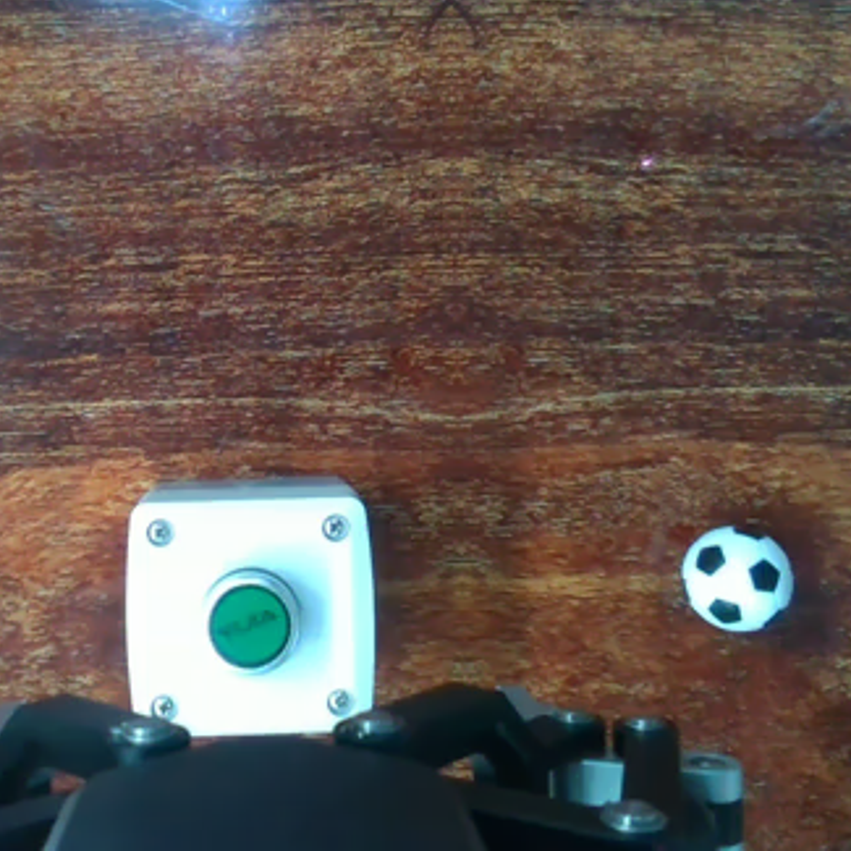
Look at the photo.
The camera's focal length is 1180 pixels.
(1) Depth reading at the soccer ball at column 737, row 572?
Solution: 39.1 cm
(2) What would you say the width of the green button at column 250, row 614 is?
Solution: 2.2 cm
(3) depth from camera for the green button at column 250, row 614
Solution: 33.6 cm
